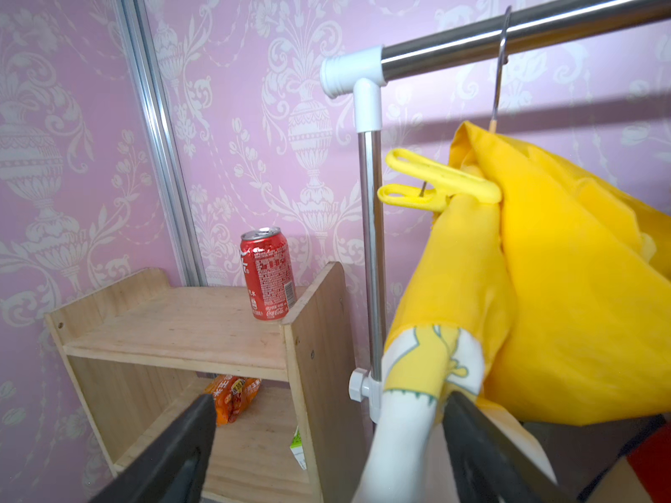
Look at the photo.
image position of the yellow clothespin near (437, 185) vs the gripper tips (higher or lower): higher
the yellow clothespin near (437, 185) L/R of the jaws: right
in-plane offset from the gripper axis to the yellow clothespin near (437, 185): right: 2 in, then up: 2 in
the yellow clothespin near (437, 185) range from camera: 6 in
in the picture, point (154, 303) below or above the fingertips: above
